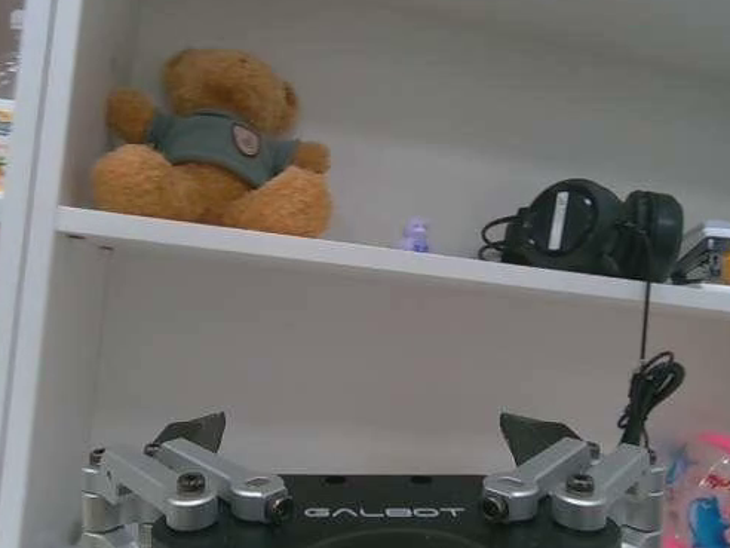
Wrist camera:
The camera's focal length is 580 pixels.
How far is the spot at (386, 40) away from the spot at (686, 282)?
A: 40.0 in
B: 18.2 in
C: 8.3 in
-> B
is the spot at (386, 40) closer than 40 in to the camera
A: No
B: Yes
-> B
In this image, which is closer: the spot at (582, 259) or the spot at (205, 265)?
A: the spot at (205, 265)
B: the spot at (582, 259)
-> B
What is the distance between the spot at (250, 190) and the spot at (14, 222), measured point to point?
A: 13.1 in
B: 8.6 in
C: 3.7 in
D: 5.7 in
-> B
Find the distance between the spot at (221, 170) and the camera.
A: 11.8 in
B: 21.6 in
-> B
